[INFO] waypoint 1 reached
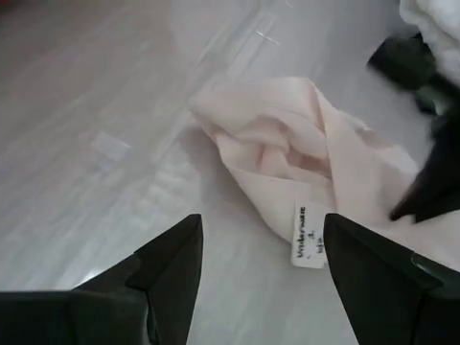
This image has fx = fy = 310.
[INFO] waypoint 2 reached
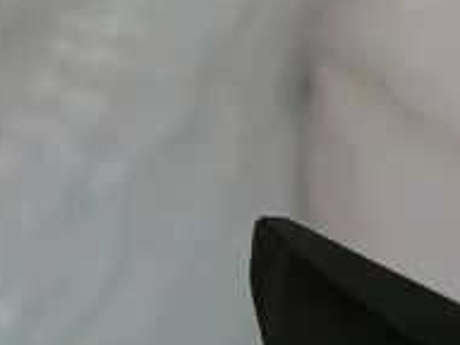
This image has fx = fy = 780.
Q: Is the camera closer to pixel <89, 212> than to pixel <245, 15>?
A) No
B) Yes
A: B
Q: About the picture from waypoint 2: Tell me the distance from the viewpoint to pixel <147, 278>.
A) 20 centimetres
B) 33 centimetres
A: A
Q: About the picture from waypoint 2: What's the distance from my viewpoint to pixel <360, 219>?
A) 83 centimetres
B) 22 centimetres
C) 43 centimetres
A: B
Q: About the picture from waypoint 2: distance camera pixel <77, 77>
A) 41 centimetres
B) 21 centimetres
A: B
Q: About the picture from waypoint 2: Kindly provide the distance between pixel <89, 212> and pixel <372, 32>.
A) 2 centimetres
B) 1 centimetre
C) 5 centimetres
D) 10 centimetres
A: D
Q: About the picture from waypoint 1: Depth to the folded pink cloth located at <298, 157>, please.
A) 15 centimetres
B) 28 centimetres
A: B
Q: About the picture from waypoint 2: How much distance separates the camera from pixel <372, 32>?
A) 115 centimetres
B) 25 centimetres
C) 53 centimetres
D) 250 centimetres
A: B
